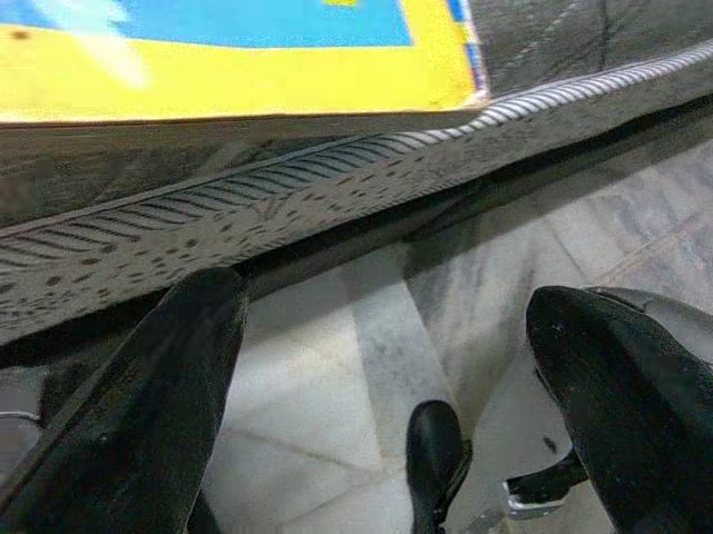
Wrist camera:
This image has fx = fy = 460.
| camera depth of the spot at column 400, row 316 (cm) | 63 |
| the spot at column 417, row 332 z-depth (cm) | 63 |
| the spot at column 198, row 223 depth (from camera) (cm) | 17 |
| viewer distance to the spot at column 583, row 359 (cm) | 8 |
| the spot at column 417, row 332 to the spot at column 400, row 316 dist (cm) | 3 |
